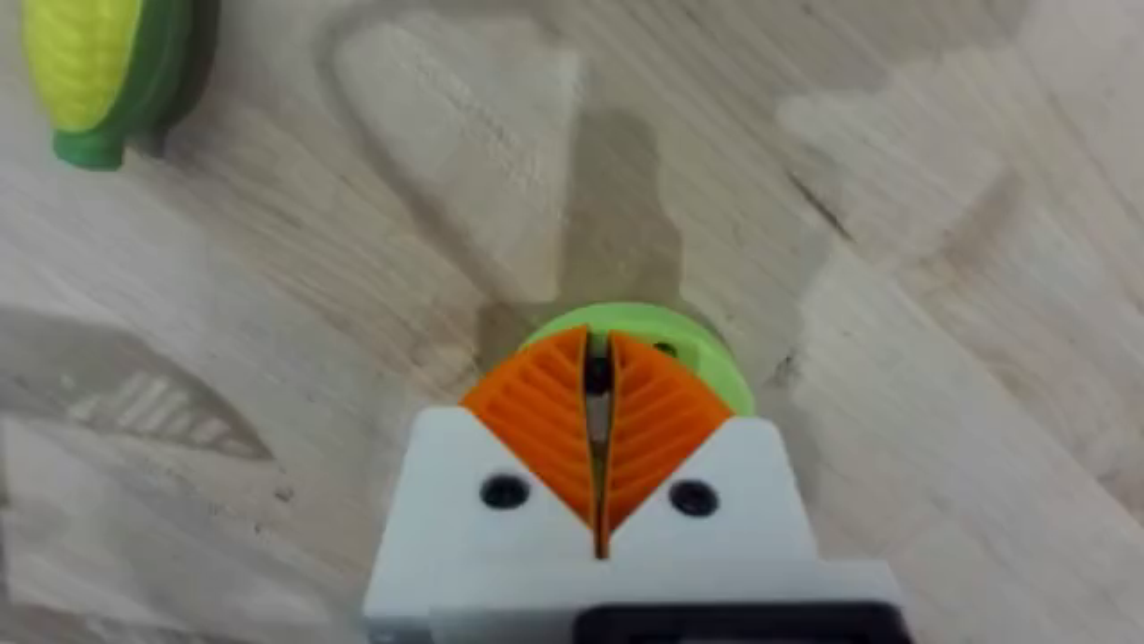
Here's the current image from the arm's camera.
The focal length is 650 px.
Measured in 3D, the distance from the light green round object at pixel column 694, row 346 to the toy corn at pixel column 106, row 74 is 16.9cm.
